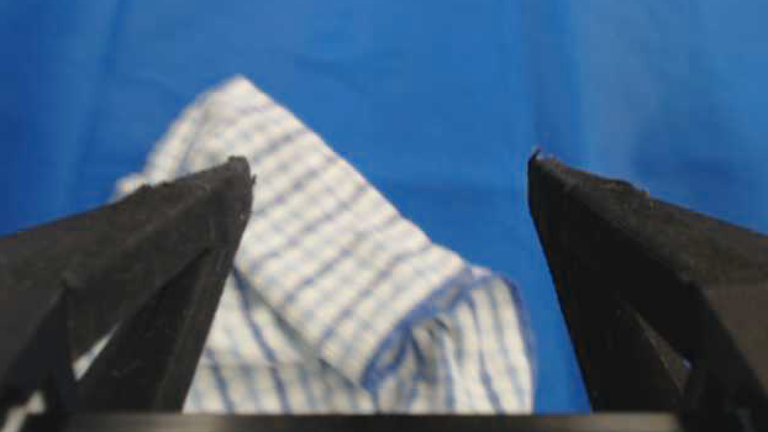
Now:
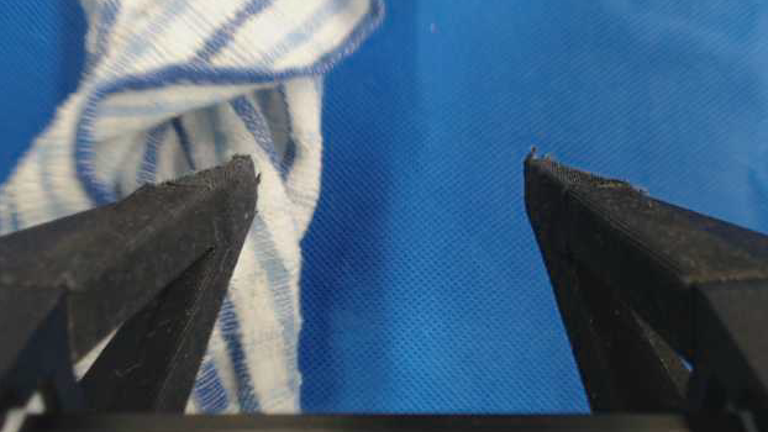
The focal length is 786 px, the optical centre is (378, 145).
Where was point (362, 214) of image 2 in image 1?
out of view
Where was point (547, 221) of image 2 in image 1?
on the gripper
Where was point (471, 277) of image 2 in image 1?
out of view
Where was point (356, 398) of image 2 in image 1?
out of view
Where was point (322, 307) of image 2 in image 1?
out of view
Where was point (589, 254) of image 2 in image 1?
on the gripper
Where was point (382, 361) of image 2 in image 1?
out of view
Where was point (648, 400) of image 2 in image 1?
on the gripper
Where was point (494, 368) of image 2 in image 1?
out of view
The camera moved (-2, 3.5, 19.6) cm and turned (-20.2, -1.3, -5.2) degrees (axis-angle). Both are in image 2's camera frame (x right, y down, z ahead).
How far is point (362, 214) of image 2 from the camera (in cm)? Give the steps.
Match in image 1: out of view, so can't triangulate
Estimated depth: about 20.5 cm
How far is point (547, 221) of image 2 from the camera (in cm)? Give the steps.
Match in image 1: it moves with the camera, so can't triangulate
Estimated depth: about 14.7 cm
